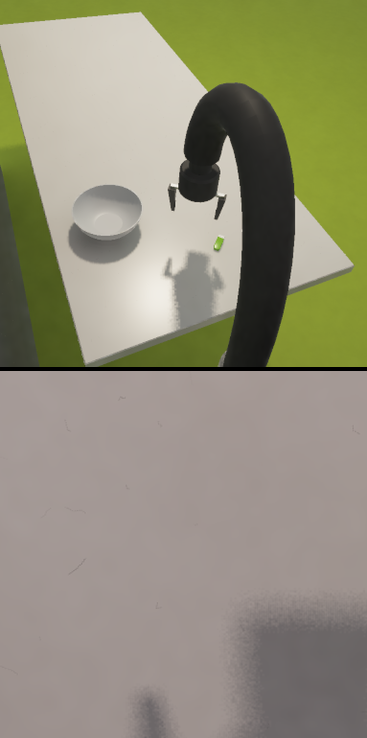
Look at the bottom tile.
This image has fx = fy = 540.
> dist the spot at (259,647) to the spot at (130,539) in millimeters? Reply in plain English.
Best guess: 63 mm.
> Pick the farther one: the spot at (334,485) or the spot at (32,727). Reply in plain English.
I'd go with the spot at (32,727).
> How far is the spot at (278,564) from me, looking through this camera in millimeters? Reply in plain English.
It's 196 mm away.
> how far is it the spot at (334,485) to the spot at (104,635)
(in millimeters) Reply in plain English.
I'd say 101 mm.
